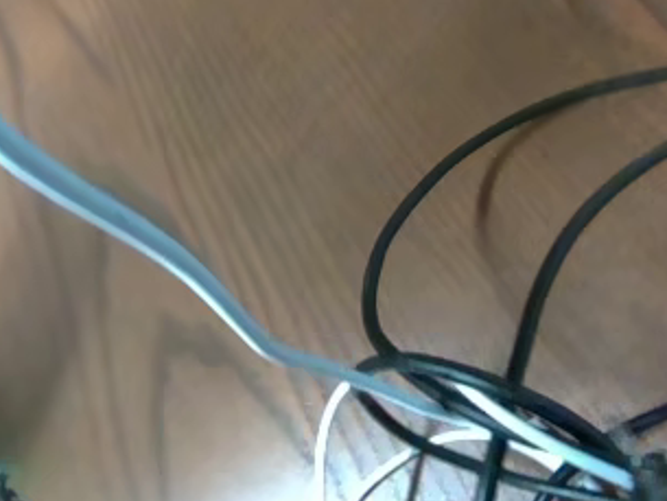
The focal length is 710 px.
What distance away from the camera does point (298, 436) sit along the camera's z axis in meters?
0.275

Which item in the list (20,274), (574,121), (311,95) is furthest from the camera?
(20,274)

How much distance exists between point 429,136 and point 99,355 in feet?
0.604

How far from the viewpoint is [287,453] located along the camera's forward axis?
0.901 ft

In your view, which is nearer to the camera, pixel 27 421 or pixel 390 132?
pixel 390 132

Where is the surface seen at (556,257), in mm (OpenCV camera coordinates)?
(78, 2, 253)

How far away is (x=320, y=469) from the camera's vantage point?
0.876 ft

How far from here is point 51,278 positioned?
0.366m

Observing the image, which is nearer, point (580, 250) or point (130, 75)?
point (580, 250)

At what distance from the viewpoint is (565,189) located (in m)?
0.260

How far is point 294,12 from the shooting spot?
347 millimetres

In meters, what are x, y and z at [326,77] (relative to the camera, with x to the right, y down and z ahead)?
(-0.003, -0.078, 0.325)

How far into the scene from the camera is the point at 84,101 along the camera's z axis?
0.400 metres

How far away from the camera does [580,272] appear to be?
24.8 cm

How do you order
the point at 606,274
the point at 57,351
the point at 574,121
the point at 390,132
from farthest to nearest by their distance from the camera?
the point at 57,351
the point at 390,132
the point at 574,121
the point at 606,274

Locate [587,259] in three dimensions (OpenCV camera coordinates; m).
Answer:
(0.087, 0.003, 0.249)

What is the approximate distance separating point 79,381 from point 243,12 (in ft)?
0.663

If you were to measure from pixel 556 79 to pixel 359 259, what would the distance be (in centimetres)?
10.2

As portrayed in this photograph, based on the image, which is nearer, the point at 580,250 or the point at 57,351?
the point at 580,250

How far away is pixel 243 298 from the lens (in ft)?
1.009

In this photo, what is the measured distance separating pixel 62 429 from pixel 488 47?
0.258 metres

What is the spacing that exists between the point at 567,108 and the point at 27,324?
280 millimetres

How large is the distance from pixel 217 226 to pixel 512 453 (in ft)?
0.537
